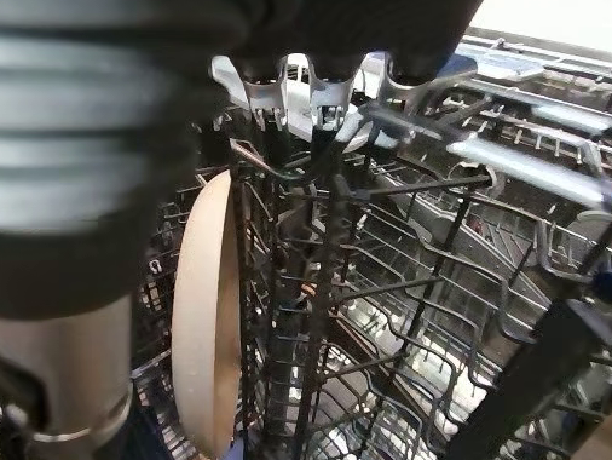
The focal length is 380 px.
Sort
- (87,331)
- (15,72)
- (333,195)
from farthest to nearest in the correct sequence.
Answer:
(333,195)
(87,331)
(15,72)

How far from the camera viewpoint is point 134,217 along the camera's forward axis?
0.06 metres

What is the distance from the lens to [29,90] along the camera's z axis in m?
0.04

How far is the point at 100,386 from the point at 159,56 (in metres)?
0.07

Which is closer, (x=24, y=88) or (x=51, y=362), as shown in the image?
(x=24, y=88)

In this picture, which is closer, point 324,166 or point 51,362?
point 51,362

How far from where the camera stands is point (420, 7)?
0.07 m

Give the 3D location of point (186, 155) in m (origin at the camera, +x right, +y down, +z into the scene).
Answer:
(-0.019, -0.012, 0.061)

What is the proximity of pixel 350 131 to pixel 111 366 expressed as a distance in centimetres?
11.5

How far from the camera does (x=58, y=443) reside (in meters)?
0.09

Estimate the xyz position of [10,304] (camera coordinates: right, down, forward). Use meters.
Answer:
(-0.049, 0.012, 0.059)

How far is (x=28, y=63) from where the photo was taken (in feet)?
0.14

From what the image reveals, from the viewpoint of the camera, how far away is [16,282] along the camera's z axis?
0.06 metres

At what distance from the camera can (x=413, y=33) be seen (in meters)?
0.08

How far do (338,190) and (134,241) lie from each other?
7.5 cm

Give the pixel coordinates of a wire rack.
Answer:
(390, 312)

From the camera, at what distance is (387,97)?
0.14 metres

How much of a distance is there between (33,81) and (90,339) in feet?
0.16
